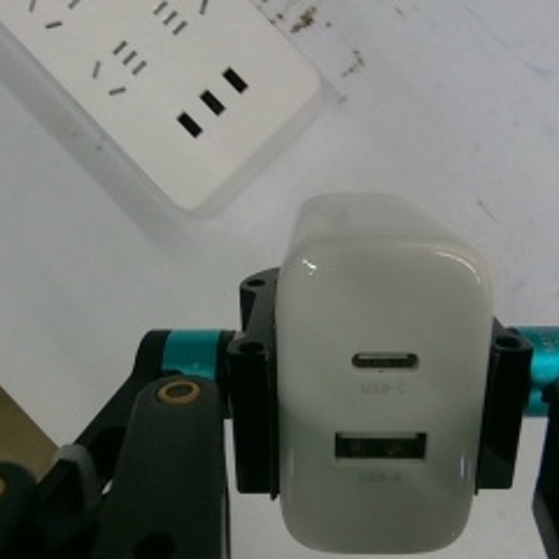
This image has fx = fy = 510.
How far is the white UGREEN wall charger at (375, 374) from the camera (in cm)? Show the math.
True span: about 3.1 cm
Opposite edges: (277, 369), (484, 380)
Apparent span = sqrt((484 - 277)^2 + (380 - 369)^2) = 207 px
Distance = focal length * true span / apparent span = 510 * 3.1 / 207 = 7.6 cm
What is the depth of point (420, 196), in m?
0.249
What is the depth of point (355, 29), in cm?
24.9
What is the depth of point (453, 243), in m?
0.071
